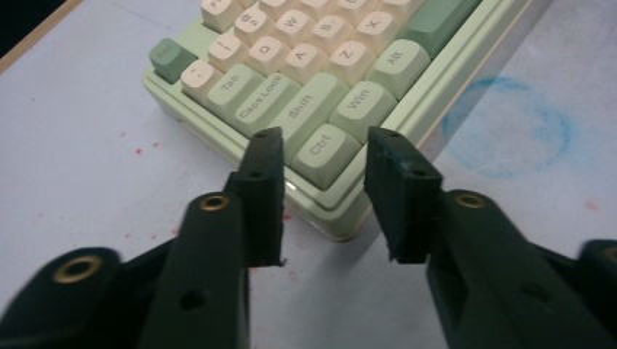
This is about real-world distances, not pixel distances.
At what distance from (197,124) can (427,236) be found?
11.3cm

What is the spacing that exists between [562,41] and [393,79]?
83 millimetres

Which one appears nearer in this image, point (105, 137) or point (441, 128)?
point (441, 128)

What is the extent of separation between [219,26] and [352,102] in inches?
3.68

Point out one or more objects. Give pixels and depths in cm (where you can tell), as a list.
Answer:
- faint blue ring (511, 127)
- Ctrl key (325, 146): 11.5 cm

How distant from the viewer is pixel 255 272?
0.433 feet

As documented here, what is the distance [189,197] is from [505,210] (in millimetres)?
141

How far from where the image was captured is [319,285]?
122mm

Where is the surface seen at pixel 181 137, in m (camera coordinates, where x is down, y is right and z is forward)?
(-0.023, -0.075, 0.183)

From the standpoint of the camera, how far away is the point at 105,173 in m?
0.19

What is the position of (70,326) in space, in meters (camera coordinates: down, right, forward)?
(0.022, -0.035, 0.046)

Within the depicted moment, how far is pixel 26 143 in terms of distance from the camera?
0.23 m

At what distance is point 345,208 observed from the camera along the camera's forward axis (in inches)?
4.40

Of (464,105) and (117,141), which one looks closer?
(464,105)

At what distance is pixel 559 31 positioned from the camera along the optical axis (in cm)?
13.9

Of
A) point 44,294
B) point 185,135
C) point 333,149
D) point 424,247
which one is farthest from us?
point 185,135

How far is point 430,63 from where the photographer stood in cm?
12.8

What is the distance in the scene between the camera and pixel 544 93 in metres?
0.13
